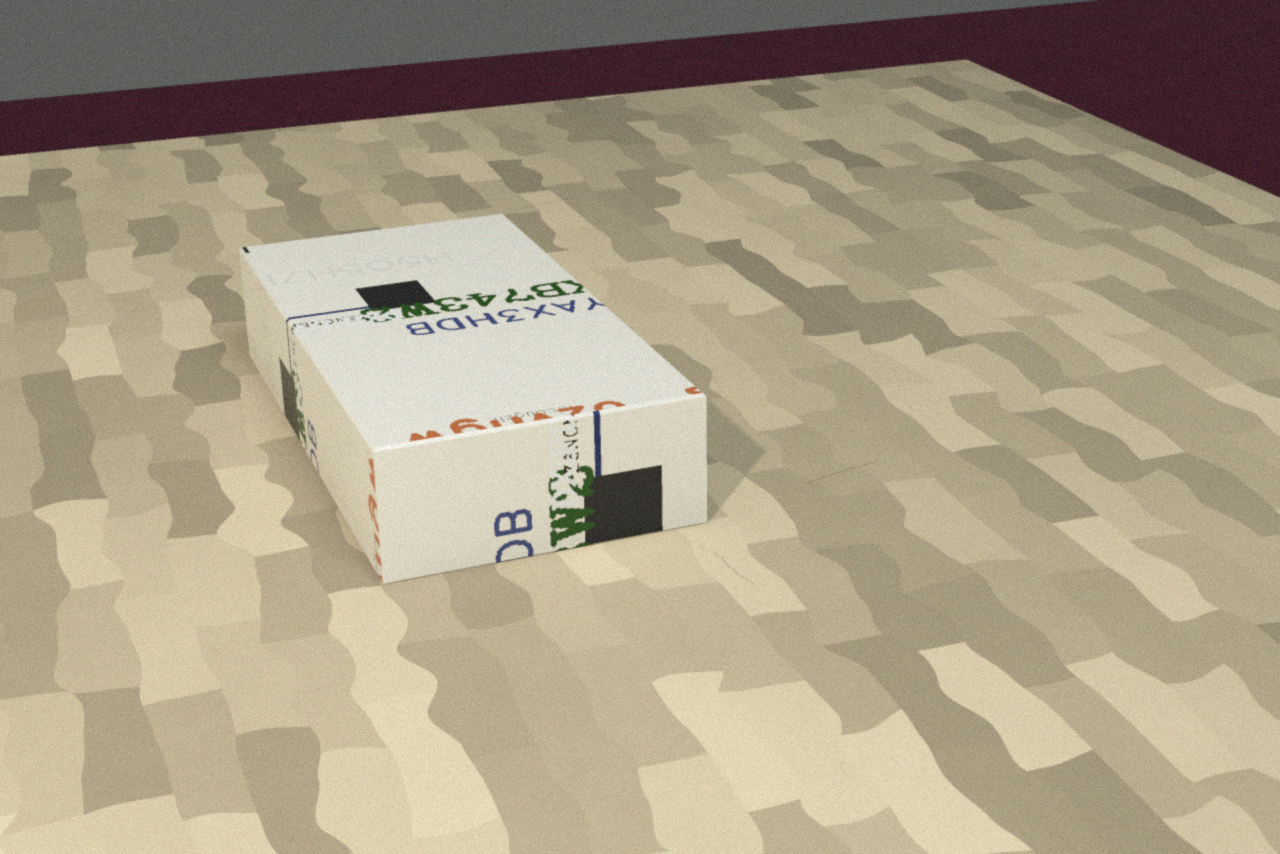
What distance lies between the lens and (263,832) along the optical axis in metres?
0.394

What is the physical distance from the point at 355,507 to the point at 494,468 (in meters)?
0.043

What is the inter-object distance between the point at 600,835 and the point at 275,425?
232mm

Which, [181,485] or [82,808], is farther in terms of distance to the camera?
[181,485]

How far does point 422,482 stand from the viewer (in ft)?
1.582

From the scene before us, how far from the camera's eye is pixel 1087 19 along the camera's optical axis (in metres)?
5.554

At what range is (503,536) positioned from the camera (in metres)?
0.496

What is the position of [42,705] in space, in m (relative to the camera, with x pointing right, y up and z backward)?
(-0.134, -0.062, -0.440)

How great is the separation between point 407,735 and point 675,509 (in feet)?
0.376

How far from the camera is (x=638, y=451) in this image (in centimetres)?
50.2

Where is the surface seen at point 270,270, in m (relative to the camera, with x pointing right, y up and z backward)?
(-0.113, 0.048, -0.598)

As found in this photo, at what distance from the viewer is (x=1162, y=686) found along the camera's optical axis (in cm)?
44.0

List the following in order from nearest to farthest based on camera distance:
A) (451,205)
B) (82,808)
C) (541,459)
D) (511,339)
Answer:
(82,808)
(541,459)
(511,339)
(451,205)

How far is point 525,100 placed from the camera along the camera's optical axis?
4.796 metres

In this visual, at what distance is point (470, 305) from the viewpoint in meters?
0.566

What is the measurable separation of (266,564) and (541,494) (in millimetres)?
73

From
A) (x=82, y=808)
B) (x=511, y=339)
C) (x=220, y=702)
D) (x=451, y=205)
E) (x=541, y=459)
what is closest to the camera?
(x=82, y=808)

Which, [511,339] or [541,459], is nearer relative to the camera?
[541,459]

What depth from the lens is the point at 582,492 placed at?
50.0 cm

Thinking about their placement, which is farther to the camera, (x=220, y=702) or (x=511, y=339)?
(x=511, y=339)

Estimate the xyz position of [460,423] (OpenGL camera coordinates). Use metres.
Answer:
(-0.045, 0.001, -0.488)

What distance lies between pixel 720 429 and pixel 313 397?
11.9 centimetres

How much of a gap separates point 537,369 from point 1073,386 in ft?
0.589
